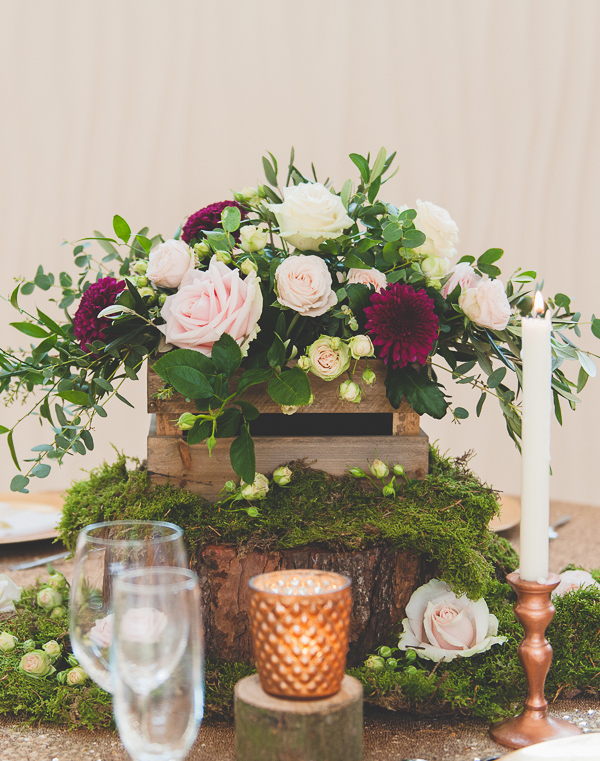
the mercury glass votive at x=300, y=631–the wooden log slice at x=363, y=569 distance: 241 millimetres
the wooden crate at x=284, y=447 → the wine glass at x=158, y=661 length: 383 millimetres
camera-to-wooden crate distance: 1131 millimetres
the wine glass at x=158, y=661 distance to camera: 777 millimetres
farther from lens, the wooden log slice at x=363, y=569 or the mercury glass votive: the wooden log slice
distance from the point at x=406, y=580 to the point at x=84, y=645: 332 millimetres
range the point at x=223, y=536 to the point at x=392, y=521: 154 millimetres
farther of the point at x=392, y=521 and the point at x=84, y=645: the point at x=392, y=521
